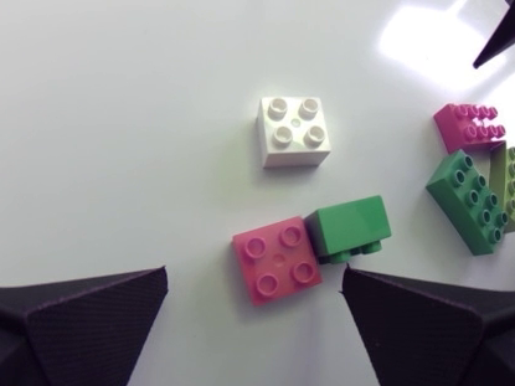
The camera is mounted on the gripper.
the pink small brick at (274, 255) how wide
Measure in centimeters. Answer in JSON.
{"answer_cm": 3.1}
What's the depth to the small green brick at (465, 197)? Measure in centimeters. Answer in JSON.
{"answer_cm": 13.1}
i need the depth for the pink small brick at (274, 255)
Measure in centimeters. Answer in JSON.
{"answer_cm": 11.6}
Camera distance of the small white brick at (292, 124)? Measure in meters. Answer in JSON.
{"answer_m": 0.131}
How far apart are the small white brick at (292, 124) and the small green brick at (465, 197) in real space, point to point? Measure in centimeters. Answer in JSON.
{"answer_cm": 11.2}
